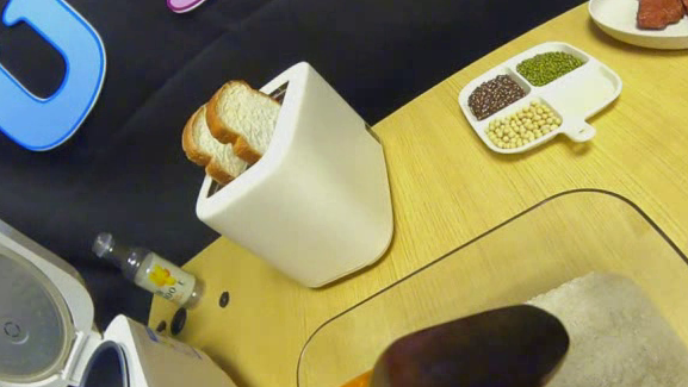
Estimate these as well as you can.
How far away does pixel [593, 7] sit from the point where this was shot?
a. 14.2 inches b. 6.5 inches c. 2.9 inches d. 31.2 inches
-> a.
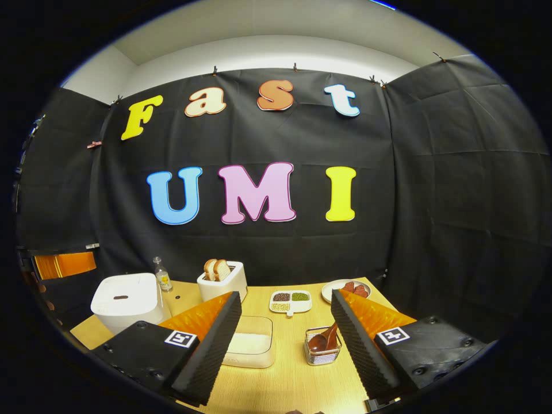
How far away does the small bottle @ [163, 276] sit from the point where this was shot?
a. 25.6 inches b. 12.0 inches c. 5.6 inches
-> a.
